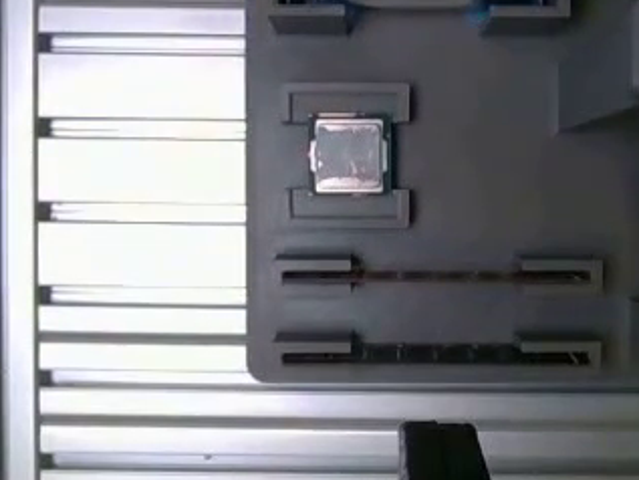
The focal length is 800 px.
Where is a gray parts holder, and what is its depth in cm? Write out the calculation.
Position in the image: (504, 257)
Endpoints: (487, 17), (487, 380)
Size in pixels = 380 − 17 = 363 px
Real size ≈ 16.3 cm
Distance = focal length × real size ÷ size in pixels = 800 × 16.3 ÷ 363 = 35.9 cm
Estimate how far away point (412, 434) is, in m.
0.16
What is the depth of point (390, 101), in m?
0.35
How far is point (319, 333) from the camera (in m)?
0.36
